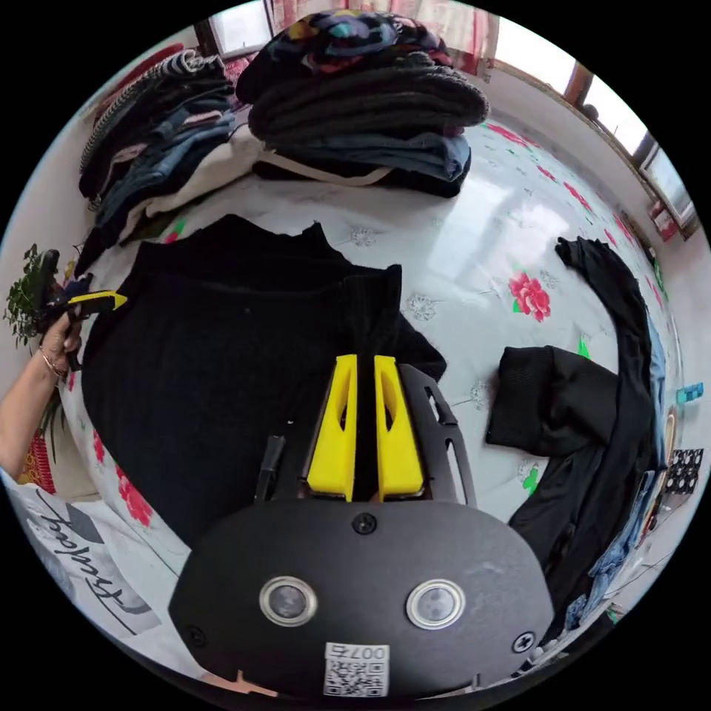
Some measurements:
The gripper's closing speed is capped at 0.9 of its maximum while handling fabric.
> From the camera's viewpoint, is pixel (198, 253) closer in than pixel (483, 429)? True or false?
false
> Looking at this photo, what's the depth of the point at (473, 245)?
~27.7 cm
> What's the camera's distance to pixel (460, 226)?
~28.6 cm
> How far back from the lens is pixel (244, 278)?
~25.7 cm
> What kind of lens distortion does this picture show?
Strong circular fisheye distortion
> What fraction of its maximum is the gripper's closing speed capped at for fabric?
It is capped at 0.9 of its maximum.
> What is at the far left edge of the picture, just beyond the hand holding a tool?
A leafy green plant
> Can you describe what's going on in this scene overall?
Dark garments are spread out on a pale, shiny surface printed with red flowers, with stacks of folded clothes behind them. A black gripper with yellow fingers reaches in from the bottom, and a person's hand holds a similar yellow-tipped tool on the left. It looks like clothes are being sorted or folded in a room with windows.
